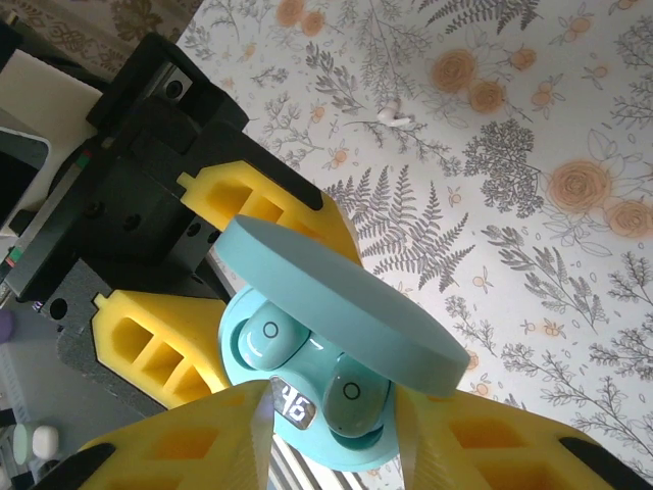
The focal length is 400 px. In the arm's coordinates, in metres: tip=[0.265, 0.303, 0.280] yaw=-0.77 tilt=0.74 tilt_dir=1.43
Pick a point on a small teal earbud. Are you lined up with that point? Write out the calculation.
Small teal earbud: pixel (270, 336)
Going straight down, the gripper lands at: (336, 395)
Gap right in the picture: about -0.016 m
Gap up in the picture: about 0.014 m
Picture right, in the arm's axes = (cos(yaw), sin(yaw)) = (cos(-0.77), sin(-0.77)) = (0.718, -0.696)
Picture up, in the arm's axes = (-sin(yaw), cos(yaw)) = (0.696, 0.718)
Move = gap right * picture right + gap up * picture up = -0.016 * (0.718, -0.696) + 0.014 * (0.696, 0.718) = (-0.002, 0.021) m
Target = tip + move = (0.265, 0.303) + (-0.002, 0.021) = (0.263, 0.324) m
Distance to move = sqrt((-0.002)^2 + 0.021^2) = 0.021 m
Lined up (within 0.02 m)? 0.021 >= 0.02, so no
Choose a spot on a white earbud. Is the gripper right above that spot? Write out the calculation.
White earbud: pixel (386, 116)
Going straight down, the gripper lands at: (336, 395)
Gap right in the picture: about -0.076 m (measured in the arm's xy plane; from this camera angle, the point appears right of the landing spot)
Gap up in the picture: about 0.194 m
Picture right, in the arm's axes = (cos(yaw), sin(yaw)) = (cos(-0.77), sin(-0.77)) = (0.718, -0.696)
Picture up, in the arm's axes = (-sin(yaw), cos(yaw)) = (0.696, 0.718)
Move = gap right * picture right + gap up * picture up = -0.076 * (0.718, -0.696) + 0.194 * (0.696, 0.718) = (0.080, 0.192) m
Target = tip + move = (0.265, 0.303) + (0.080, 0.192) = (0.345, 0.495) m
Distance to move = sqrt(0.080^2 + 0.192^2) = 0.208 m
Lined up (within 0.02 m)? 0.208 >= 0.02, so no
